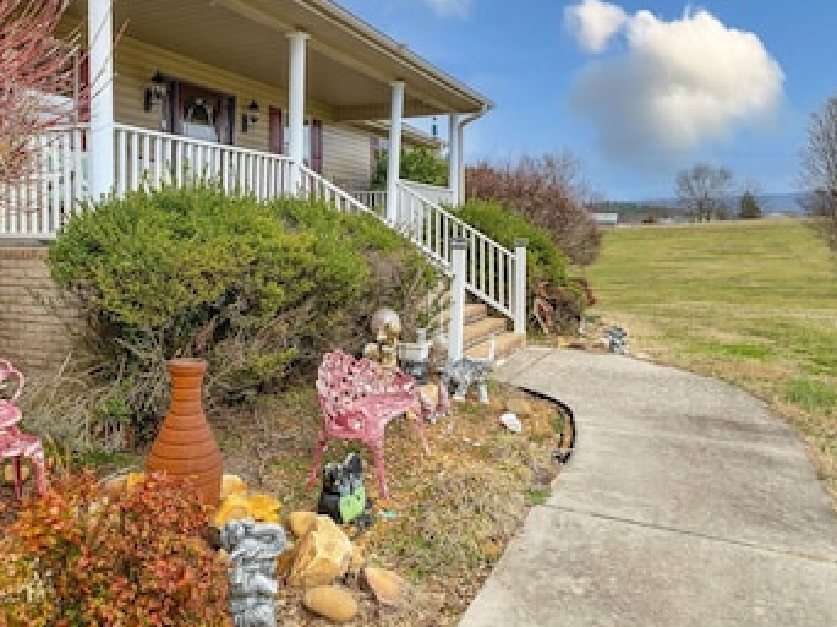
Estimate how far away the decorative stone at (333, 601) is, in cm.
286.5
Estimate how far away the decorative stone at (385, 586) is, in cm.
305.1
